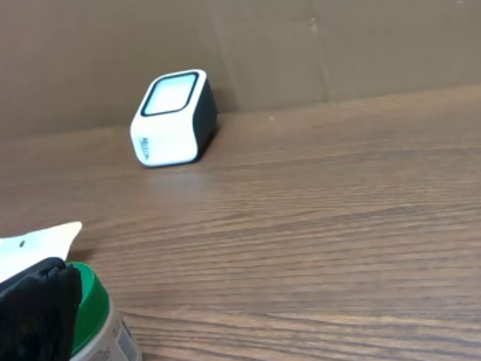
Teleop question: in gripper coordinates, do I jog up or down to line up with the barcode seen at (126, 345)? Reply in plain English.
In the end effector's frame, pointing straight at the barcode seen at (126, 345) requires the gripper to move down.
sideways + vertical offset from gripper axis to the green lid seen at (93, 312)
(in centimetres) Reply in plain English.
To line the gripper up with the green lid seen at (93, 312) in its own frame, it should move 12.8 cm to the left and 14.3 cm down.
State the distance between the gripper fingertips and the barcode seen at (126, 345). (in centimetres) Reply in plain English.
The Euclidean distance from the gripper fingertips to the barcode seen at (126, 345) is 25.4 cm.
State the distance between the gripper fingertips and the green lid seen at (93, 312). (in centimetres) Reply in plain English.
The Euclidean distance from the gripper fingertips to the green lid seen at (93, 312) is 22.5 cm.
